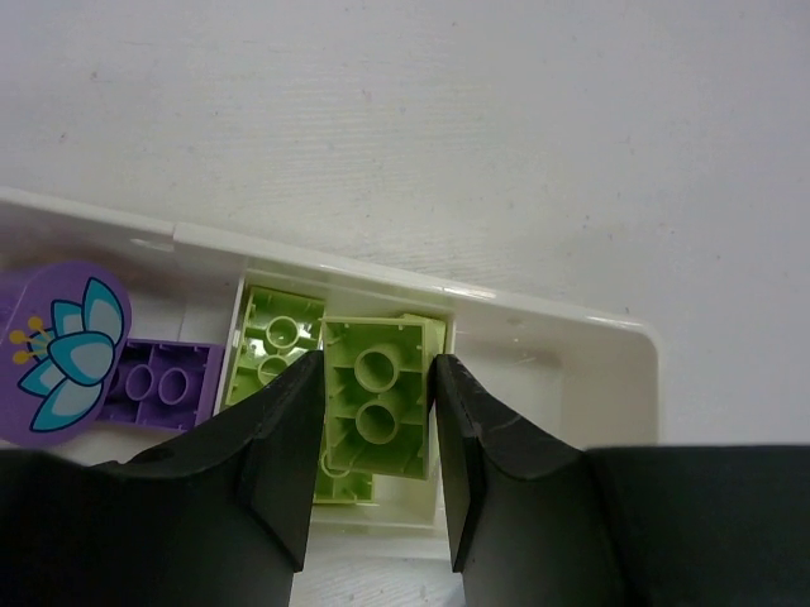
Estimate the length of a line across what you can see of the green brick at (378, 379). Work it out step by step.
True size ≈ 4.4 cm
Edges: (369, 471), (385, 319)
Apparent size = √((385 − 369)² + (471 − 319)²) = 153 px
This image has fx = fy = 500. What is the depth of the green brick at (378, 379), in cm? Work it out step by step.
Depth = focal length × true size ÷ apparent size = 500 × 4.4 ÷ 153 = 14.4 cm
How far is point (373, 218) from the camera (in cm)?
25.0
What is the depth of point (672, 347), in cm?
29.5
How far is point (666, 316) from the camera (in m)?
0.297
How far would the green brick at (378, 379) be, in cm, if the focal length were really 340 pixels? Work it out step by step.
Depth = focal length × true size ÷ apparent size = 340 × 4.4 ÷ 153 = 9.8 cm
